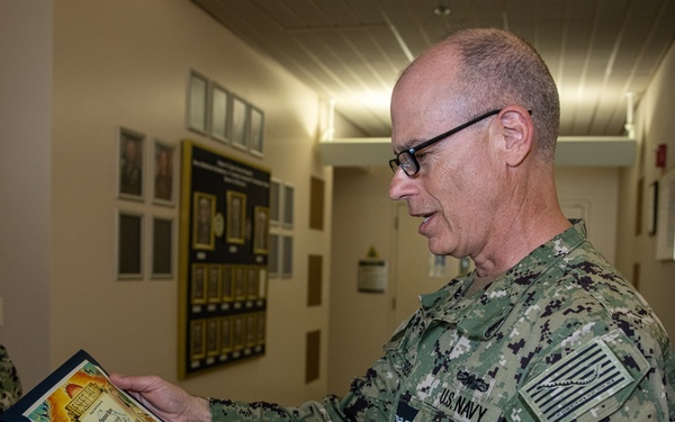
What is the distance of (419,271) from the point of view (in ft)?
30.2

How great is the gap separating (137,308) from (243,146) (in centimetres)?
168

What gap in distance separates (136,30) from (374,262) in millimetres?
5850

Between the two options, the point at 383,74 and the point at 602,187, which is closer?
the point at 383,74

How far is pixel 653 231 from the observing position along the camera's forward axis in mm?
5660

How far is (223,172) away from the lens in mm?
4781

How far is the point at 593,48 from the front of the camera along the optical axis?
5.19m

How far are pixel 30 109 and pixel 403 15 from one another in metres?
2.37

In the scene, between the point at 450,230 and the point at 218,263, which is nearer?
the point at 450,230

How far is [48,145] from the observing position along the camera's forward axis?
121 inches

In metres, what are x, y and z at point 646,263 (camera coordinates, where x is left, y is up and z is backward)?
(-2.50, -0.43, -6.10)

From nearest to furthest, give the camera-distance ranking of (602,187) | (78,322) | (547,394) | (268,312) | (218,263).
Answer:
(547,394), (78,322), (218,263), (268,312), (602,187)

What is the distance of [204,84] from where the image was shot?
15.1 feet

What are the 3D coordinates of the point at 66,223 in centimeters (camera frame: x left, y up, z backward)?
(115, -5, -320)

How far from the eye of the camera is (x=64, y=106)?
3172mm

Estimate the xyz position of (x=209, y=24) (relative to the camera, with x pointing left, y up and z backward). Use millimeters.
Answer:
(800, 1170, -4719)

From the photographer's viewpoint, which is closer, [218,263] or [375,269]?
[218,263]

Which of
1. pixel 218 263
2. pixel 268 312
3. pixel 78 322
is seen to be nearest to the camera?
pixel 78 322

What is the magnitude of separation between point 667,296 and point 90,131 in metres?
3.73

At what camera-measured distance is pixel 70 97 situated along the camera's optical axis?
3215 millimetres

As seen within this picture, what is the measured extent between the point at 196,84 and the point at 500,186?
3439 mm

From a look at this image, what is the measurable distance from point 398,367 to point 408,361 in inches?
2.6

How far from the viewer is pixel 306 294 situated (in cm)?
666
